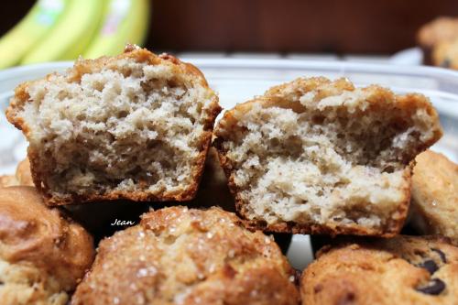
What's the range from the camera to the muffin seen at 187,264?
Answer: 234 mm
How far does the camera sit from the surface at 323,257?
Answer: 254 mm
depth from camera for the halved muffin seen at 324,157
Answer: 257 mm
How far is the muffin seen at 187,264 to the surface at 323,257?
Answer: 47 mm
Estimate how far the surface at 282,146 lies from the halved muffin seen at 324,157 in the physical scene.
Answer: 16 mm
